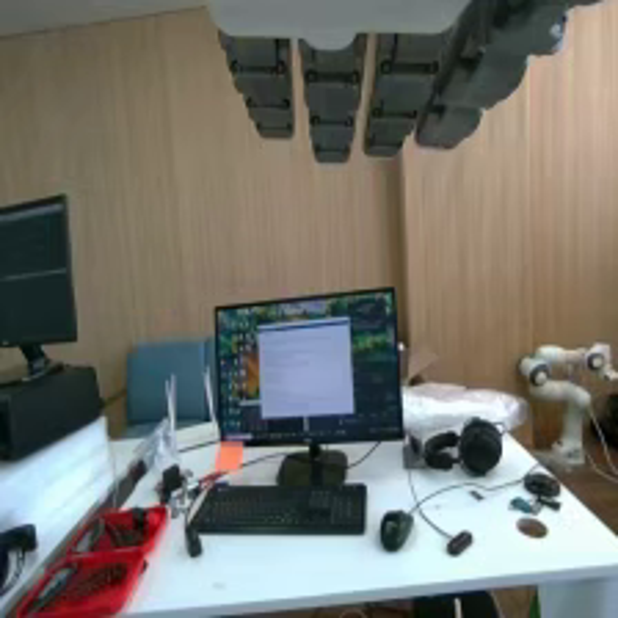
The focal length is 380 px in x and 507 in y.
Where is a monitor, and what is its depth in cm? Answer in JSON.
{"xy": [307, 365], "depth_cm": 111.9}
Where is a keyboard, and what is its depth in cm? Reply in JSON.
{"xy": [280, 509], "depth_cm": 97.2}
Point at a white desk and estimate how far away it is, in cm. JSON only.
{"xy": [263, 580], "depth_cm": 78.7}
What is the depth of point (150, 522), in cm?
95.8
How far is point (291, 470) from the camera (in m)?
1.14
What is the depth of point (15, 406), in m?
1.05
